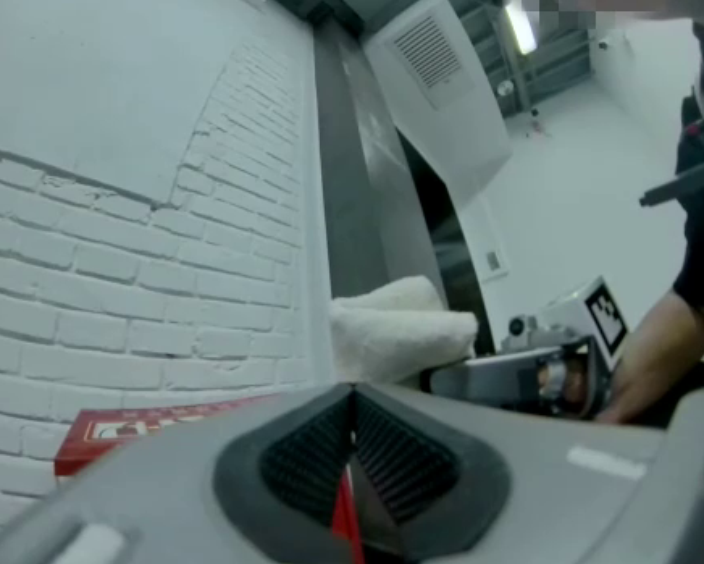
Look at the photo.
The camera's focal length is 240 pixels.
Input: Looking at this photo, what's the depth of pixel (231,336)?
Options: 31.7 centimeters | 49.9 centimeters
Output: 49.9 centimeters
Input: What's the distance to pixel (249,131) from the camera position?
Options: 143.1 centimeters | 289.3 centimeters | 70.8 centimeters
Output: 70.8 centimeters
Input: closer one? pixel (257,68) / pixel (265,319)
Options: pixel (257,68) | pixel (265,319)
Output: pixel (265,319)
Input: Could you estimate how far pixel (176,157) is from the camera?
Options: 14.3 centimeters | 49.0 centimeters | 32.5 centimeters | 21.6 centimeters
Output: 49.0 centimeters
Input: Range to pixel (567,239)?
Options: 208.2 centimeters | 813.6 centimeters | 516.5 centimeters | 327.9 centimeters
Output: 208.2 centimeters
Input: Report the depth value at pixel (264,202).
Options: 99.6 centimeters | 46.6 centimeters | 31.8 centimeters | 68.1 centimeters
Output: 68.1 centimeters
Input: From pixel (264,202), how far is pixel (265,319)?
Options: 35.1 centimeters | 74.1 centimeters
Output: 35.1 centimeters
